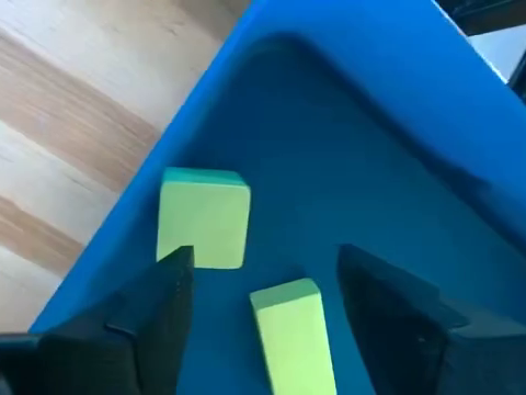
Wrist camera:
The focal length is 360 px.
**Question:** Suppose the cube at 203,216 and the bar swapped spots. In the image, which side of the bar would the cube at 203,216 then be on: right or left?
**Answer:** right

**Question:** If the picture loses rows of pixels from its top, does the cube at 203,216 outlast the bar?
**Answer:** no

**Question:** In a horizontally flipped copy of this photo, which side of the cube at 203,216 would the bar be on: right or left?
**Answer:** left

